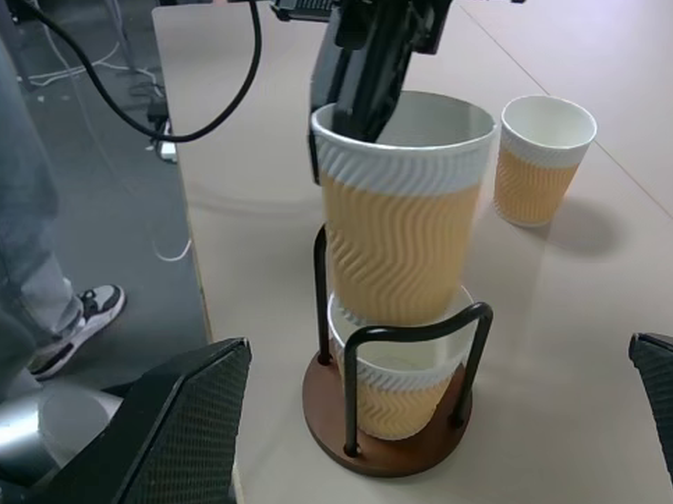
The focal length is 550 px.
Given a maximum jaw aperture of 1.2 inches, is the top paper cup too wide to be grasped between the jaws?
yes
Is the top paper cup farther from the camera than the holder at (328,400)? Answer farther if so, closer if not.
closer
In this photo, which way must the top paper cup travel vertically to reach the holder at (328,400): up or down?
down
